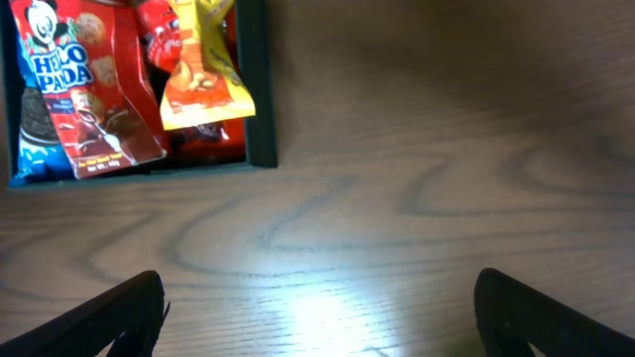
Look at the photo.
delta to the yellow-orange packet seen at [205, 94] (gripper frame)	7.1 cm left, then 3.3 cm up, then 13.9 cm forward
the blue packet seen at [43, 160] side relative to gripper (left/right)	left
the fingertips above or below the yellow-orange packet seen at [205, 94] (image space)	below
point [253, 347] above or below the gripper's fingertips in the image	below
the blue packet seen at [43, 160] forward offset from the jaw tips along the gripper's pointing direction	14.5 cm
